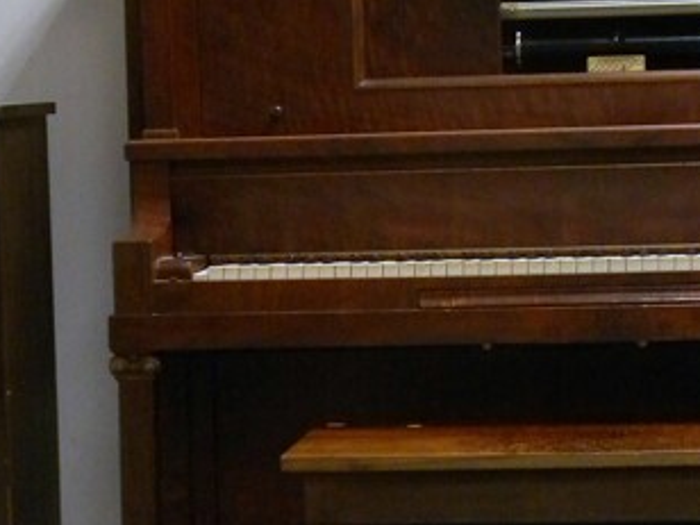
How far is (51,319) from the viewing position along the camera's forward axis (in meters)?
4.22

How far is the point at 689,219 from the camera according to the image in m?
3.79

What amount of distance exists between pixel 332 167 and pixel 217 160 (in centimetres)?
19

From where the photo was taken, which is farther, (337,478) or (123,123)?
(123,123)

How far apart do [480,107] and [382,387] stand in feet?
1.72

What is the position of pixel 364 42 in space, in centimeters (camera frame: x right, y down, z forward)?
(3, -37, 397)

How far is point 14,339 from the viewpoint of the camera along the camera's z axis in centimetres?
395

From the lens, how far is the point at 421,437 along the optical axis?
3.58m

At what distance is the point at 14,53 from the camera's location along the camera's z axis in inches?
175

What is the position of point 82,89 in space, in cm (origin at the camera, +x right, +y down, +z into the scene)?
(-50, -33, 442)

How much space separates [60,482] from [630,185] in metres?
1.32

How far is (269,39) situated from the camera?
13.0 feet

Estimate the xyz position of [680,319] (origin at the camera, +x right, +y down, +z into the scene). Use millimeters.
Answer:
(514, 88, 3613)

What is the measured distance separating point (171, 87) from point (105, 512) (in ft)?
3.19

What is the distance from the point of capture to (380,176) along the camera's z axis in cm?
385

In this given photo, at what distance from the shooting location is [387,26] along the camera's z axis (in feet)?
13.0

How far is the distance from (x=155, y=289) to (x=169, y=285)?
0.02 m

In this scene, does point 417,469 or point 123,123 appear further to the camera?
point 123,123

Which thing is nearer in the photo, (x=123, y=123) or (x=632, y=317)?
(x=632, y=317)

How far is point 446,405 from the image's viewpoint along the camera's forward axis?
404 centimetres

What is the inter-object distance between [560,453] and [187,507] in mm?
908
